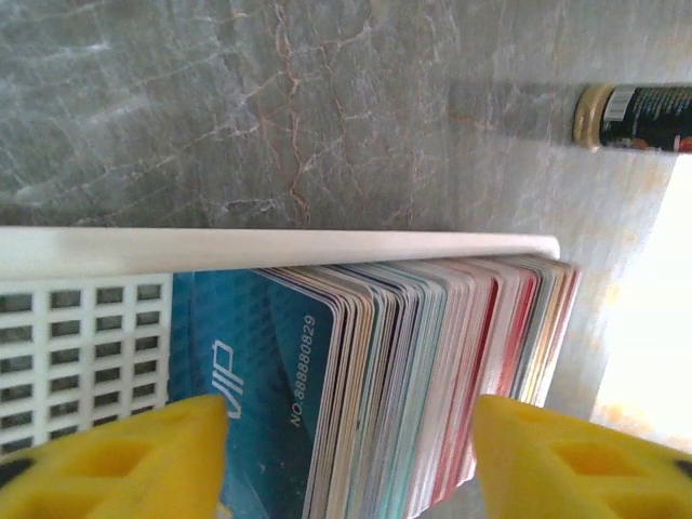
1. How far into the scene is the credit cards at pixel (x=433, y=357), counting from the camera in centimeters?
approx. 11.4 cm
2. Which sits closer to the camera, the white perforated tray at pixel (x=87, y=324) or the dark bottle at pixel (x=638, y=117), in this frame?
the white perforated tray
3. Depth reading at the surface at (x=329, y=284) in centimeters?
approx. 9.1 cm
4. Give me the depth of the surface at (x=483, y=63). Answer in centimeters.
approx. 18.2 cm
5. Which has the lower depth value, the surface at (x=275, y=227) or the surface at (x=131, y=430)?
the surface at (x=131, y=430)
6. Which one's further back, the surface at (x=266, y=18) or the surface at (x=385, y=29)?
the surface at (x=385, y=29)
